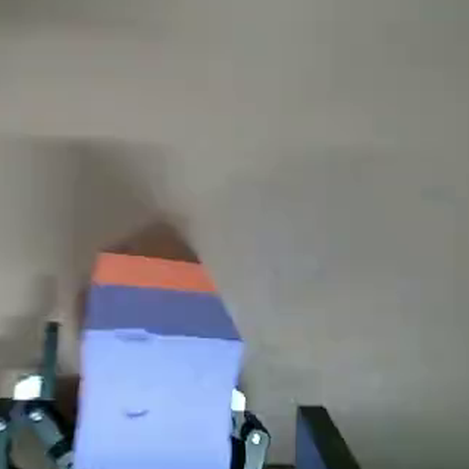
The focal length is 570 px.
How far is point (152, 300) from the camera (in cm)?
23.7
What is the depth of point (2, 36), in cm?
29.7
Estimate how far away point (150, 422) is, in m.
0.202
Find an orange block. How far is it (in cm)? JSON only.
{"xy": [127, 271], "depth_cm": 28.1}
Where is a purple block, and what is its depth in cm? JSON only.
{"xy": [163, 349], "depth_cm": 19.8}
